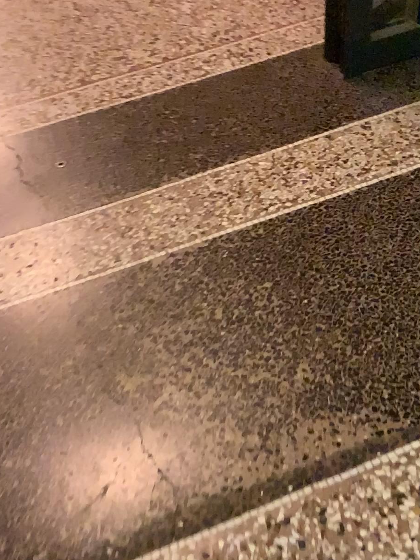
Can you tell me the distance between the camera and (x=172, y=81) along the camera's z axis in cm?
256

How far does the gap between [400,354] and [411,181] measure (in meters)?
0.63

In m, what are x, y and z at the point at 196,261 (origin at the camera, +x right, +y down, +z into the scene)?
(-0.03, -0.05, 1.81)

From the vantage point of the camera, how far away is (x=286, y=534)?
1238 mm

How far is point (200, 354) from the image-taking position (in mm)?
1569

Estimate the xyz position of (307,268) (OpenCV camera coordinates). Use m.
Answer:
(0.23, -0.03, 1.75)

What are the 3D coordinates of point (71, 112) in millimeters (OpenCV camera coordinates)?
(-457, -552, 2455)

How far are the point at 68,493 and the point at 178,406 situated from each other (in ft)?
0.92

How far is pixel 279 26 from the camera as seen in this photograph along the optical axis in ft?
9.23

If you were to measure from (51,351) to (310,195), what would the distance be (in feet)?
2.65

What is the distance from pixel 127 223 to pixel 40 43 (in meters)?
1.30

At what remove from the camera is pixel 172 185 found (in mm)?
2066

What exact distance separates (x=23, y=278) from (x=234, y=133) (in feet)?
2.66

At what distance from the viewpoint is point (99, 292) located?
1751 mm

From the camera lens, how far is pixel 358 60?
2.37 m

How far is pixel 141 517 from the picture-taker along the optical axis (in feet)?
4.23

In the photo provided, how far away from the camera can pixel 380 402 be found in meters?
1.43
